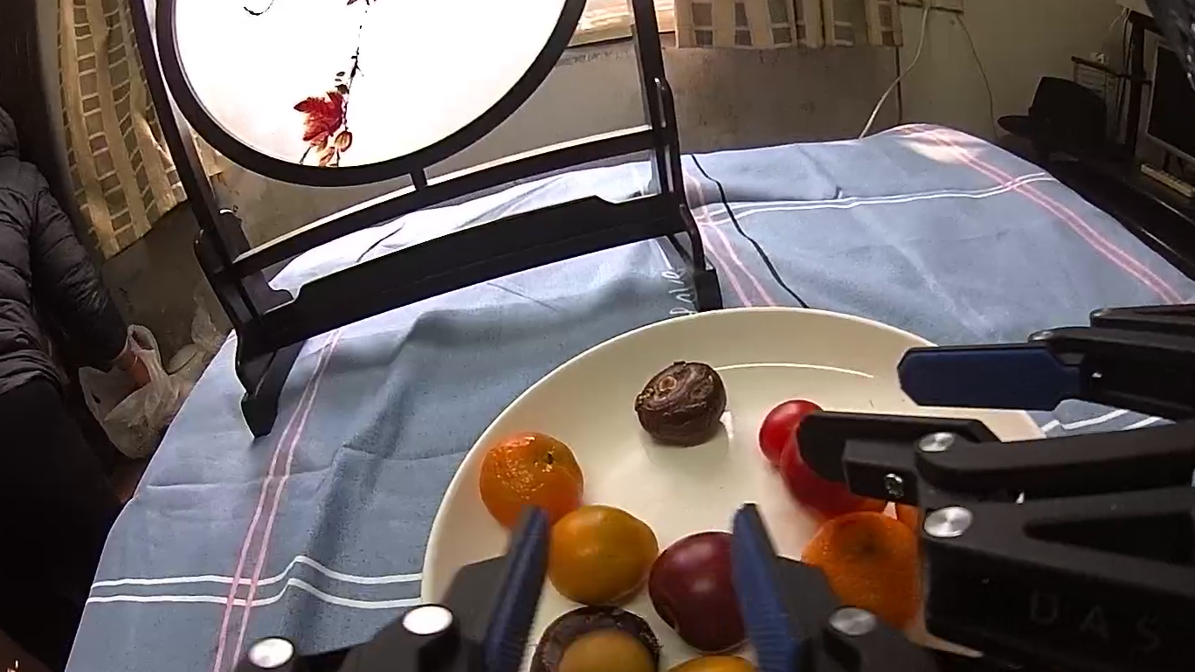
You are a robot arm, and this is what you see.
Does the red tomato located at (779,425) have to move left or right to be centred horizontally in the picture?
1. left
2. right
1
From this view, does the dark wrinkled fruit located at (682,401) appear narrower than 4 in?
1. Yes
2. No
1
